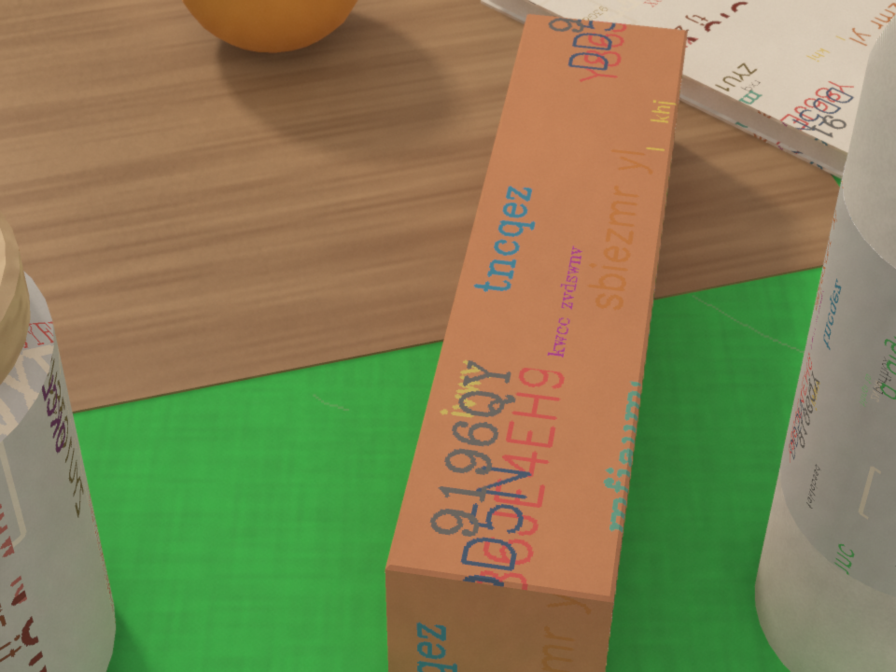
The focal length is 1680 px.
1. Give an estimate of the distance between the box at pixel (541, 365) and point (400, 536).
0.057 m.
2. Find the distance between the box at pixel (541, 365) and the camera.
0.367 m.
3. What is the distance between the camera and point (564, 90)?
0.441 m.
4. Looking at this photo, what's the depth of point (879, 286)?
0.282 m.
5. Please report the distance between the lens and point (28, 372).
0.290 m.
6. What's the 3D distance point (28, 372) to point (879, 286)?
0.146 m.
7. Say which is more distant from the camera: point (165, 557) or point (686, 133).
Point (686, 133).
